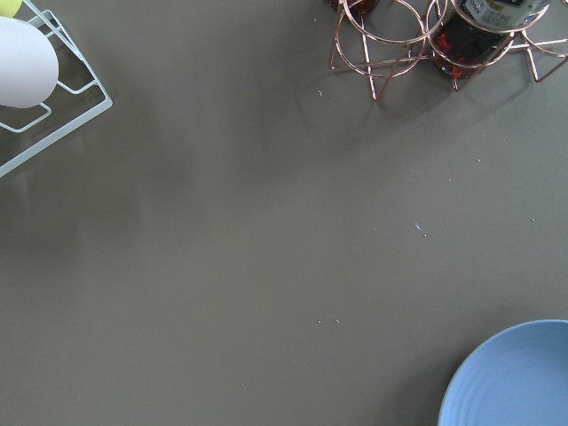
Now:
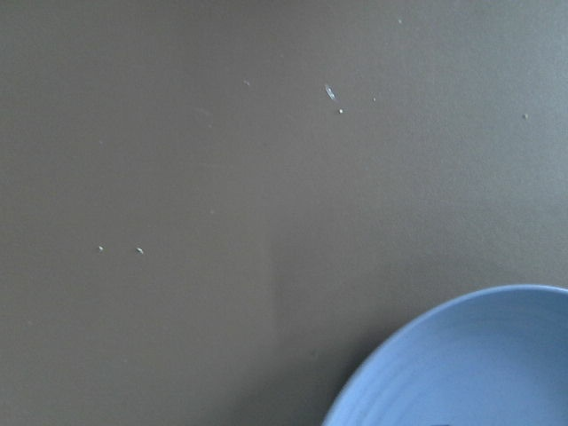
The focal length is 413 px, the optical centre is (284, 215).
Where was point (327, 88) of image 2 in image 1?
[416, 224]
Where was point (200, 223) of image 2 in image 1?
[362, 304]
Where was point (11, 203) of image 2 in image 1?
[275, 306]
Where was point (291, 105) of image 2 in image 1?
[399, 237]
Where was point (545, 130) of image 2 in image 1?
[546, 225]
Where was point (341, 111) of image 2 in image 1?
[425, 235]
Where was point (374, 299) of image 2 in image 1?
[459, 334]
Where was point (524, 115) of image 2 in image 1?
[532, 219]
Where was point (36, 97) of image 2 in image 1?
[278, 253]
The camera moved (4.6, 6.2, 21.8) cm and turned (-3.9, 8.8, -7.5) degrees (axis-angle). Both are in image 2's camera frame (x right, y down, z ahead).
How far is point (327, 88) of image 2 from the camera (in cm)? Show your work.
Same point in image 1: (416, 224)
Lens distortion: small
Corrected for the turn = (416, 224) rotated by (3.9, -8.8, 7.5) degrees = (349, 209)
Parallax in y = 209 - 88 = 121 px
Pixels from centre = 209 - 215 = -6 px
Depth = (focal length * move down - pixels from centre * move ahead) / parallax = (413 * 6.2 - (-6) * 21.8) / 121 = (2560.6 - (-130.8)) / 121 = 2691.4 / 121 = 22.2 cm
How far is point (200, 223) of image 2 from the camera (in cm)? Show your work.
Same point in image 1: (362, 304)
Lens distortion: small
Corrected for the turn = (362, 304) rotated by (3.9, -8.8, 7.5) degrees = (287, 279)
Parallax in x = 287 - 200 = 87 px
Pixels from centre = 287 - 284 = 3 px
Depth = (focal length * move right - pixels from centre * move ahead) / parallax = (413 * 4.6 - 3 * 21.8) / 87 = (1899.8 - 65.4) / 87 = 1834.4 / 87 = 21.1 cm
